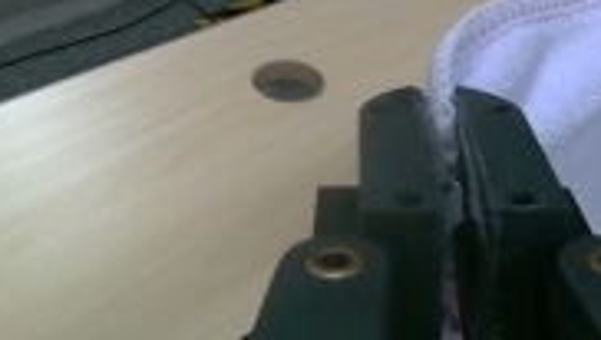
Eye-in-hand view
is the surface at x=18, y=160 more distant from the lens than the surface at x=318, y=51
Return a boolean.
false
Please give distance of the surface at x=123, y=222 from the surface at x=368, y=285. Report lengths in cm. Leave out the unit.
33.1
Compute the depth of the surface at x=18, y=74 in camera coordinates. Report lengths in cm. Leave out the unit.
152.3
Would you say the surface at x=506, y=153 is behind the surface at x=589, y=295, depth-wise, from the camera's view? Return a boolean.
true
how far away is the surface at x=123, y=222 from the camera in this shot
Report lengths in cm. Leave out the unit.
38.4
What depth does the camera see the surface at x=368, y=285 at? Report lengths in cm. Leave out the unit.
6.8
